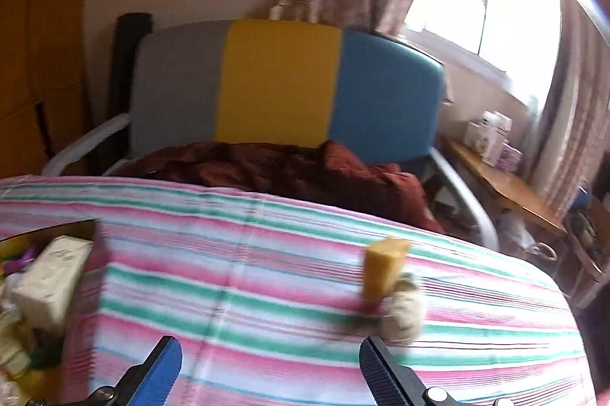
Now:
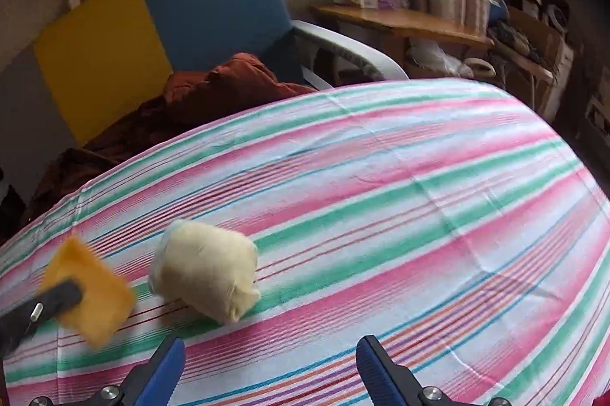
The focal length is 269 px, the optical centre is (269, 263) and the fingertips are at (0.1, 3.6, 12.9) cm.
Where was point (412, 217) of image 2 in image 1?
[476, 347]
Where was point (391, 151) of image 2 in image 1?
[478, 303]
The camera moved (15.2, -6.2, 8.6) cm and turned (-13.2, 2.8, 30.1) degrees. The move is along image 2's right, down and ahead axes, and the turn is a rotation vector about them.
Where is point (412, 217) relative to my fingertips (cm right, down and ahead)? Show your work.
Same point in image 1: (476, 347)
Lens distortion: too large to triangulate
Depth ≈ 19.0 cm
Right of the camera ≈ 11.3 cm
Down from the camera ≈ -3.7 cm
From the fingertips = (right, down, depth) − fingertips = (11.3, -3.7, 19.0) − (0.1, 3.6, 12.9) = (11.2, -7.3, 6.1) cm
Between the fingers? no
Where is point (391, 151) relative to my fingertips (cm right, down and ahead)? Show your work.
Same point in image 1: (478, 303)
Lens distortion: too large to triangulate
Depth ≈ 22.7 cm
Right of the camera ≈ 11.9 cm
Down from the camera ≈ -11.0 cm
From the fingertips = (right, down, depth) − fingertips = (11.9, -11.0, 22.7) − (0.1, 3.6, 12.9) = (11.8, -14.6, 9.8) cm
Between the fingers? no
